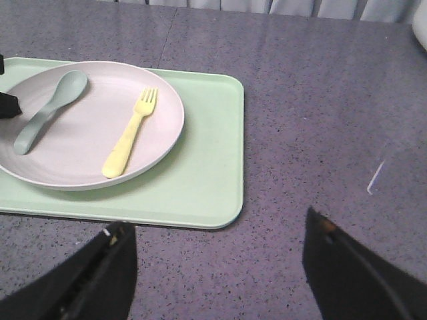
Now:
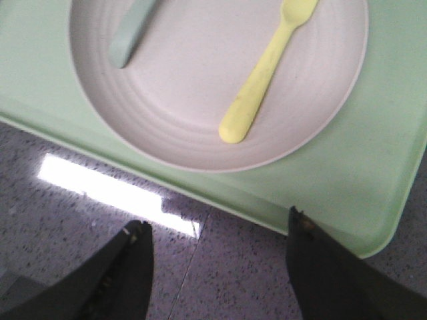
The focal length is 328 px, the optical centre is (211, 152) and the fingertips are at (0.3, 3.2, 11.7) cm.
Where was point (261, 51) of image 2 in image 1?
[124, 128]
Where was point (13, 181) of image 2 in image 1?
out of view
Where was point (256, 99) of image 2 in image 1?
[126, 149]
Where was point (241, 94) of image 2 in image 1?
[115, 148]
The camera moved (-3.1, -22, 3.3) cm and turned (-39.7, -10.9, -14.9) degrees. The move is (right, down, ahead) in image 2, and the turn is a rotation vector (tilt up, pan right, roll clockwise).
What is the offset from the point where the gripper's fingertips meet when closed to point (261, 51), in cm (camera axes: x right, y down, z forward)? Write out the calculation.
Match in image 1: (124, 128)
Lens distortion: small
Corrected for the turn = (124, 128) rotated by (39.7, 10.9, 14.9) degrees = (219, -179)
Shift in y = -179 - 51 = -230 px
Pixels from centre = -179 - 152 = -331 px
Depth = (focal length × move down - pixels from centre × move ahead) / shift = (328 × (-22) - (-331) × 3.3) / (-230) = (-7216 - (-1092.3)) / (-230) = -6123.7 / (-230) = 26.6 cm
Right of the camera = (x - centre x) × depth / focal length = (261 - 211) × 26.6 / 328 = 4.1 cm
Down from the camera = (y - centre y) × depth / focal length = (51 - 152) × 26.6 / 328 = -8.2 cm
From the fingertips = (right, down, depth) - fingertips = (4.1, -8.2, 26.6) - (0.3, 3.2, 11.7) = (3.8, -11.4, 14.9) cm
Between the fingers? no
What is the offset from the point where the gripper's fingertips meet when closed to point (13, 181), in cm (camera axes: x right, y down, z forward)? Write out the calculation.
Match in image 1: out of view, so can't triangulate
Estimated depth ≈ 27.3 cm
Right of the camera ≈ -16.3 cm
Down from the camera ≈ 2.4 cm
From the fingertips = (right, down, depth) - fingertips = (-16.3, 2.4, 27.3) - (0.3, 3.2, 11.7) = (-16.6, -0.8, 15.6) cm
Between the fingers? no
